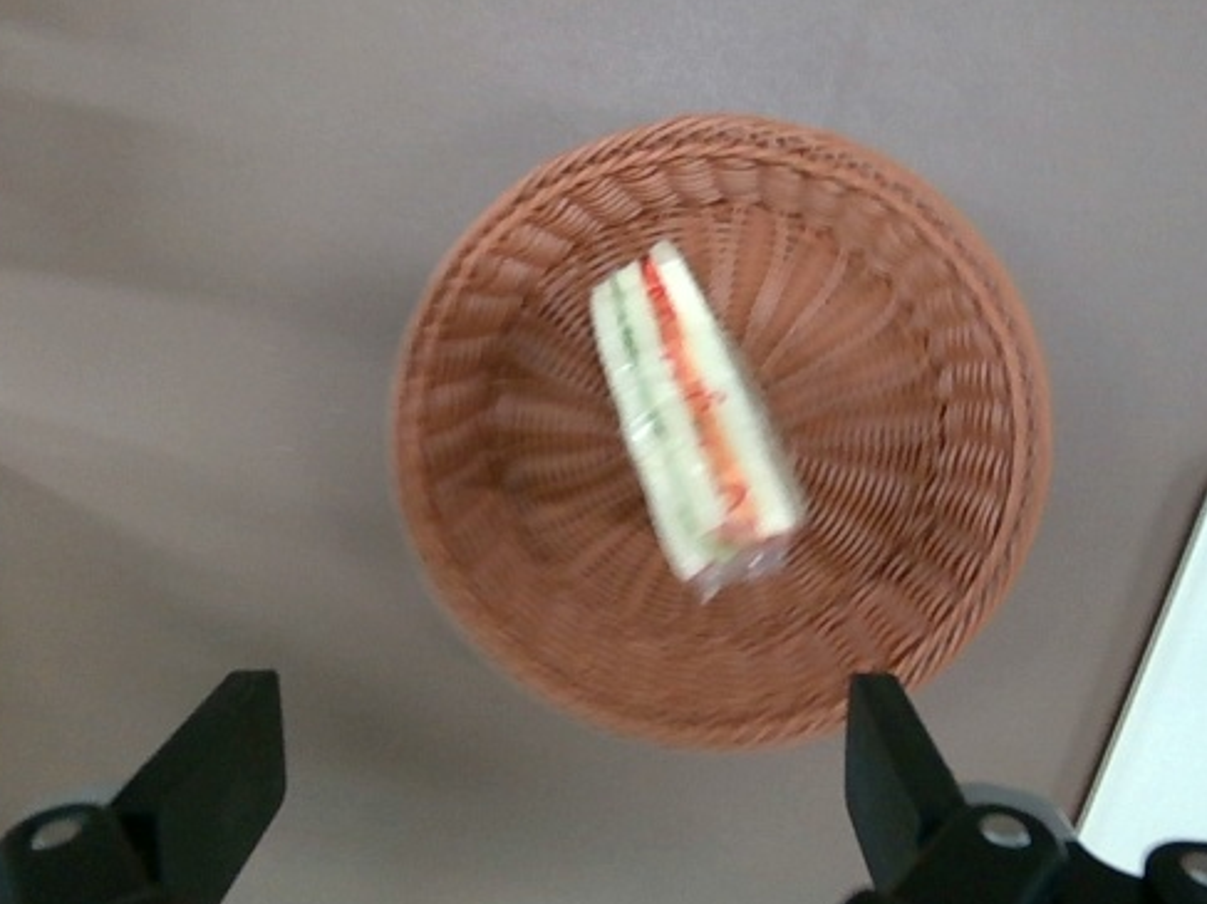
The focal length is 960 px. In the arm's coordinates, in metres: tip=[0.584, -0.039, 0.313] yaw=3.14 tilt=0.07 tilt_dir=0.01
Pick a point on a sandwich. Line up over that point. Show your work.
Sandwich: at (695, 424)
Going straight down, the gripper lands at: (648, 413)
Gap right in the picture ≈ 0.019 m
Gap up in the picture ≈ -0.002 m
Picture right, in the arm's axes = (cos(yaw), sin(yaw)) = (cos(3.14), sin(3.14)) = (-1.000, 0.002)
Picture up, in the arm's axes = (-sin(yaw), cos(yaw)) = (-0.002, -1.000)
Move = gap right × picture right + gap up × picture up = 0.019 × (-1.000, 0.002) + (-0.002) × (-0.002, -1.000) = (-0.019, 0.002) m
New position = tip + move = (0.584, -0.039) + (-0.019, 0.002) = (0.565, -0.037) m
Distance to move = √((-0.019)² + 0.002²) = 0.019 m
Lined up already (within 0.02 m)? 0.019 < 0.02, so yes
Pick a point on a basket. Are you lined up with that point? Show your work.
Basket: at (467, 395)
Going straight down, the gripper lands at: (648, 413)
Gap right in the picture ≈ -0.091 m
Gap up in the picture ≈ -0.004 m
Picture right, in the arm's axes = (cos(yaw), sin(yaw)) = (cos(3.14), sin(3.14)) = (-1.000, 0.002)
Picture up, in the arm's axes = (-sin(yaw), cos(yaw)) = (-0.002, -1.000)
Move = gap right × picture right + gap up × picture up = -0.091 × (-1.000, 0.002) + (-0.004) × (-0.002, -1.000) = (0.091, 0.004) m
New position = tip + move = (0.584, -0.039) + (0.091, 0.004) = (0.675, -0.035) m
Distance to move = √(0.091² + 0.004²) = 0.091 m
Lined up (within 0.02 m)? 0.091 ≥ 0.02, so no
